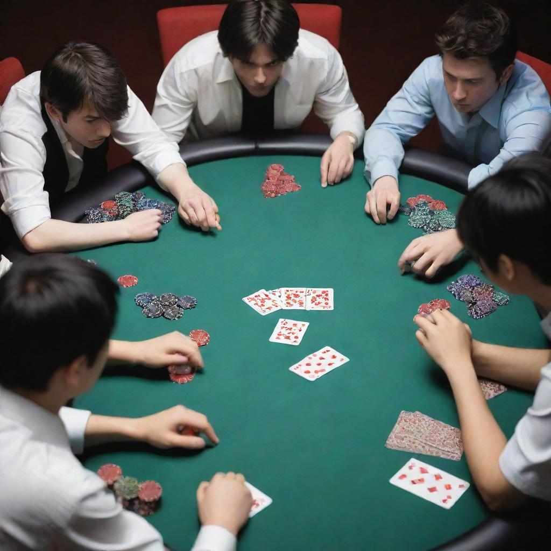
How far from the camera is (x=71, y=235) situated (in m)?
2.21

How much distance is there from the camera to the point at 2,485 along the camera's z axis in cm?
112

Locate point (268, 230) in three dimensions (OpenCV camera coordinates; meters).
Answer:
(-0.02, -0.16, 2.31)

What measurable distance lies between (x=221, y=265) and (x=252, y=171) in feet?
2.19

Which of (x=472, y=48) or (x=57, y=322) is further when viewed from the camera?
(x=472, y=48)

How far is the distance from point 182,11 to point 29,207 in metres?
1.63

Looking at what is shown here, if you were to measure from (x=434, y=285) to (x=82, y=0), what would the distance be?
3275 millimetres

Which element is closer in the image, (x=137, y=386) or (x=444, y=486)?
(x=444, y=486)

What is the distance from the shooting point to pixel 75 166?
8.81 ft

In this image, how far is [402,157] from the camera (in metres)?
2.65

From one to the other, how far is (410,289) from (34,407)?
120 centimetres

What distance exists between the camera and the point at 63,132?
8.13 ft

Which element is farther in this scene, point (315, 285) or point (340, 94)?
point (340, 94)

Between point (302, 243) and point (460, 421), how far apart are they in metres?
0.93

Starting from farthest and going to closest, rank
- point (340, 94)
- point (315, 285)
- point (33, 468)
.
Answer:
point (340, 94), point (315, 285), point (33, 468)

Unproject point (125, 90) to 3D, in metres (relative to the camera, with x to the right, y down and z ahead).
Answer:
(-0.54, -0.66, 2.33)

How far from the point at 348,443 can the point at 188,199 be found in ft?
3.81

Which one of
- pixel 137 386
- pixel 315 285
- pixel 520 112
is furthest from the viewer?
pixel 520 112

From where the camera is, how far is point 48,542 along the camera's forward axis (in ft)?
3.86

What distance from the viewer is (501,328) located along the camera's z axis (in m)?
1.86

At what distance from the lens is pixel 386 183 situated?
2447mm

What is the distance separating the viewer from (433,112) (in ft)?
9.70

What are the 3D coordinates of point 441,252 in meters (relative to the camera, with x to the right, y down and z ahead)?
(0.52, -0.07, 2.03)
